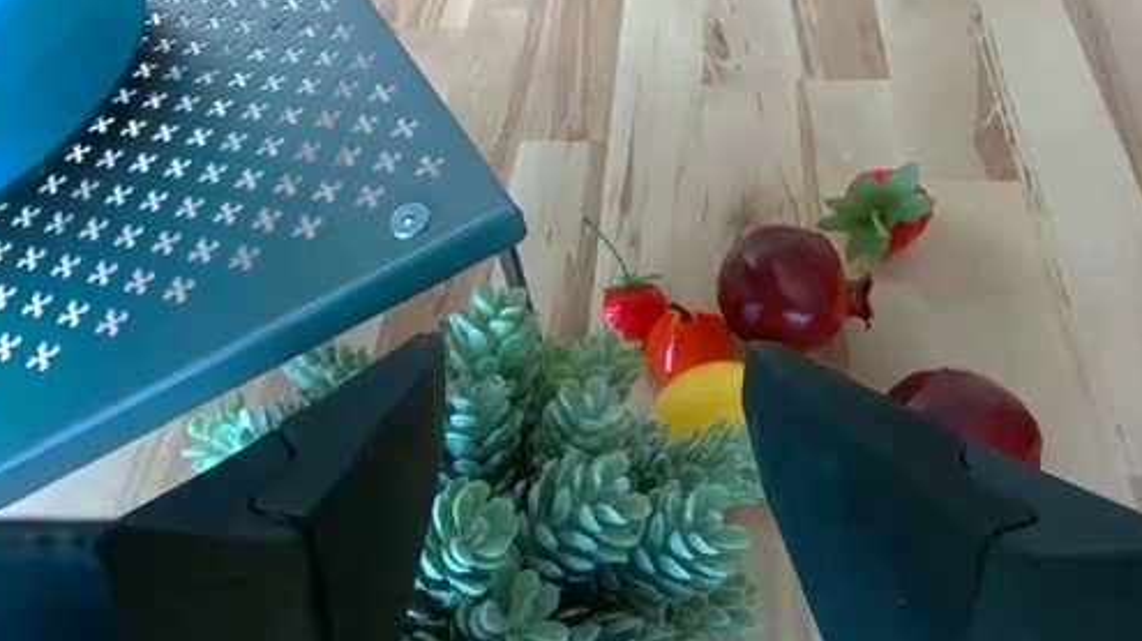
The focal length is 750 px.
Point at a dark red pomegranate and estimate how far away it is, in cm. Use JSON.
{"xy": [787, 293], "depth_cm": 27.0}
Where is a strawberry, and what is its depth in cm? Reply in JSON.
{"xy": [884, 210], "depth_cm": 29.9}
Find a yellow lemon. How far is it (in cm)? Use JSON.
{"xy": [700, 400], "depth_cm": 25.6}
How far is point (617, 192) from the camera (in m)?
0.361
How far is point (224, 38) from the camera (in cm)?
23.4
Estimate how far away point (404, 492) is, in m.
0.084
